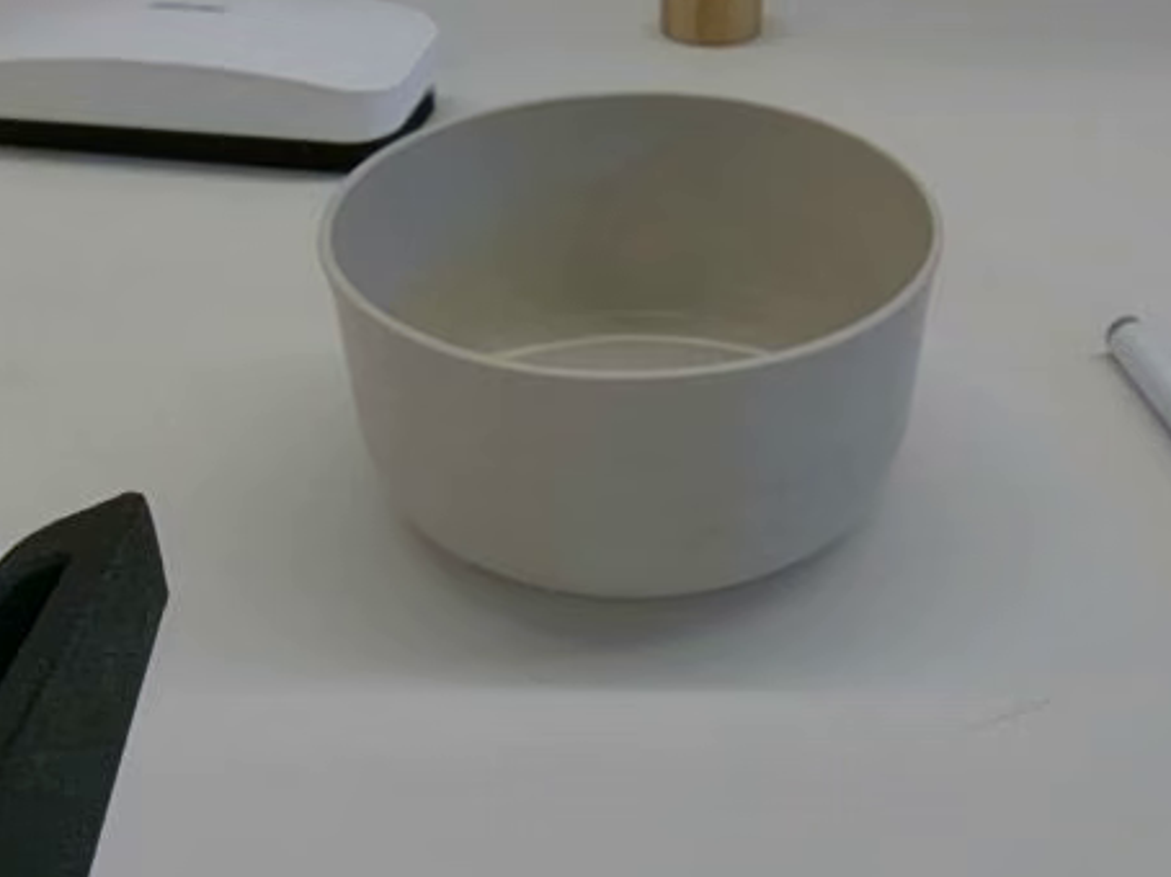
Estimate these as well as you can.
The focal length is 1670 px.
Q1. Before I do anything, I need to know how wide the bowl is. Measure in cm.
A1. ~9.2 centimetres.

